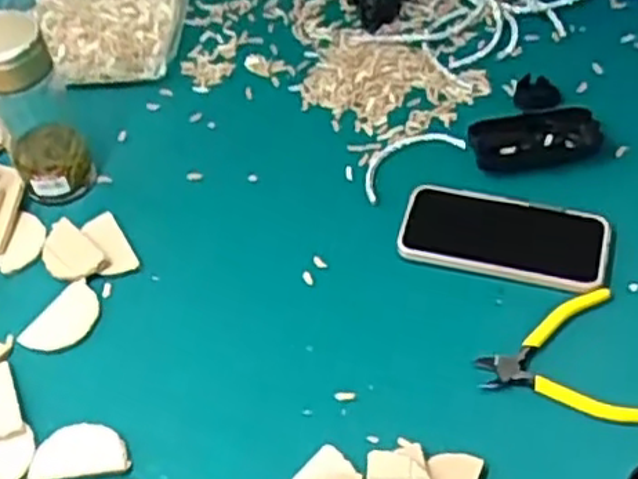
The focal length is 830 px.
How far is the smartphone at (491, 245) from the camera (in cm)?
67.4
